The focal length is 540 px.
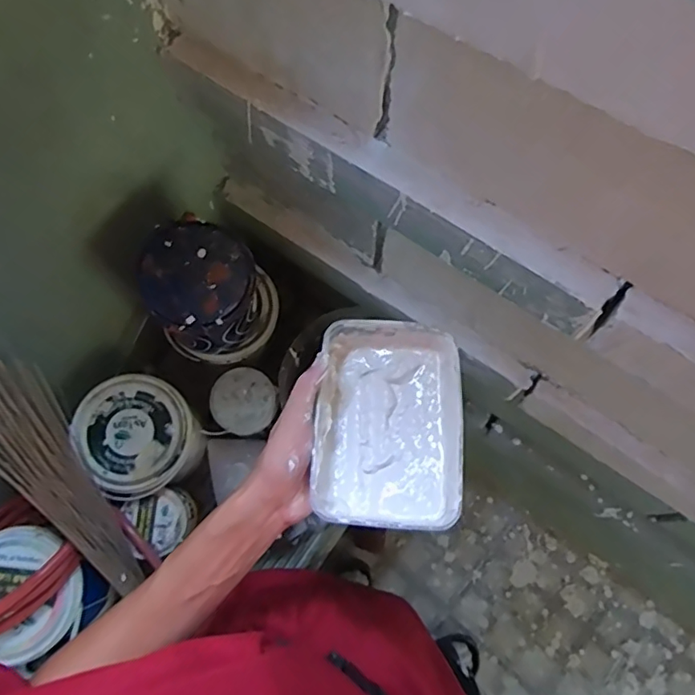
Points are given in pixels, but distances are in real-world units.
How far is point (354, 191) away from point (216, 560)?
41.6cm

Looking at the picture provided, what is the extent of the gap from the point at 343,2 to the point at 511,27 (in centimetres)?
19.4

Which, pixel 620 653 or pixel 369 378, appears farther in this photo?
pixel 620 653

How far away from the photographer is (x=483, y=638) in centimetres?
137.1

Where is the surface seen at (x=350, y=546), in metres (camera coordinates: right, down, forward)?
(0.007, 0.526, 1.435)

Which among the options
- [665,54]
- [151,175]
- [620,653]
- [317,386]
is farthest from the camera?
[620,653]

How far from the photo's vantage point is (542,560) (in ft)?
4.70

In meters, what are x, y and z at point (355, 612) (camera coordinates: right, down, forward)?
(0.007, 0.247, 0.506)

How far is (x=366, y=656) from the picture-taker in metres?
0.47

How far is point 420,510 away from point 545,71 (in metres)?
0.32

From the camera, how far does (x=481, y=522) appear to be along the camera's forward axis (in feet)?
4.78

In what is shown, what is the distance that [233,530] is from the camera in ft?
1.34

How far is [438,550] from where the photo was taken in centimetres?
145.4

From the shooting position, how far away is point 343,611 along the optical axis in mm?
500

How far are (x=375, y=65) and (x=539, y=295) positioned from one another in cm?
27.6

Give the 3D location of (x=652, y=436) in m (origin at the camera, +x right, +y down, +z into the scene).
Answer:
(0.407, 0.118, 0.724)

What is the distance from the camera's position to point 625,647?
137.1 cm

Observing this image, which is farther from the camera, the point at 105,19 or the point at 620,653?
the point at 620,653

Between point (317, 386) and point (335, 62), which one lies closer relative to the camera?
point (317, 386)

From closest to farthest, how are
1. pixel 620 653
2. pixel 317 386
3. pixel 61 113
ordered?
pixel 317 386, pixel 61 113, pixel 620 653

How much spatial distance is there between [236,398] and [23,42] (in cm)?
53.7

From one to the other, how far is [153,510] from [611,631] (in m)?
1.21

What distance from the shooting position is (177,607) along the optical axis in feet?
1.33
